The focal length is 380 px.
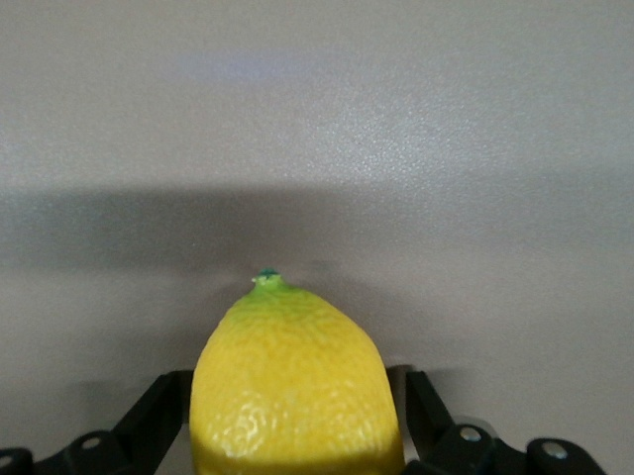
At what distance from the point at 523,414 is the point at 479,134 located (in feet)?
0.372

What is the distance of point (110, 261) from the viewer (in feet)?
0.458

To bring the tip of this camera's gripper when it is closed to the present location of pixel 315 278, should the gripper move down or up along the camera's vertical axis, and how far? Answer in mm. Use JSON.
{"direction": "up", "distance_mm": 45}

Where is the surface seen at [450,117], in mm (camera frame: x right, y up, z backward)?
(47, 44, -138)

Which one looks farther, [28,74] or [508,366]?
[508,366]

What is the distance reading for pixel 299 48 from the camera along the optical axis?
0.133 m

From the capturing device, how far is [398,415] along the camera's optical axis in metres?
0.151

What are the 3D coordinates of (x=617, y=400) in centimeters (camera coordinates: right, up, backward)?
(12.2, -6.6, -15.6)

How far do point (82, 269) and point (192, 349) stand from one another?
50mm

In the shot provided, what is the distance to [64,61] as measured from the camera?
130 mm

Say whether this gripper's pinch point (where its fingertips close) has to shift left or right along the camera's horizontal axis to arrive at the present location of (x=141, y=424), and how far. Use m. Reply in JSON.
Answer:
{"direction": "left", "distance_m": 0.043}

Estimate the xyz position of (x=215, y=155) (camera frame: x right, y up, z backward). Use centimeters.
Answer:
(-3.7, 3.0, -13.6)

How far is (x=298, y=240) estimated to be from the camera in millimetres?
141

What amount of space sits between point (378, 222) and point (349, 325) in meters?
0.043

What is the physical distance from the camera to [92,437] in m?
0.104

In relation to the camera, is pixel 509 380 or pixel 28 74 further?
pixel 509 380

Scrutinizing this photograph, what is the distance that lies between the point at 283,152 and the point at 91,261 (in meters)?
0.081

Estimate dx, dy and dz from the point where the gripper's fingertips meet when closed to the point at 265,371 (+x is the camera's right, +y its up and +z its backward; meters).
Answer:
(-0.003, 0.026, 0.067)

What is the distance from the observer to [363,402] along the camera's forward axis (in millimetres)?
98

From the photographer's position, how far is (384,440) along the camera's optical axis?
100mm

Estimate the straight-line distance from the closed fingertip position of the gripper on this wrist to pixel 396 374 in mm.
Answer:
44

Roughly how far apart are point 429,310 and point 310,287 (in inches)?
1.83

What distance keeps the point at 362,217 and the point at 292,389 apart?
0.069 meters

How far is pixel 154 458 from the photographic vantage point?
0.124m
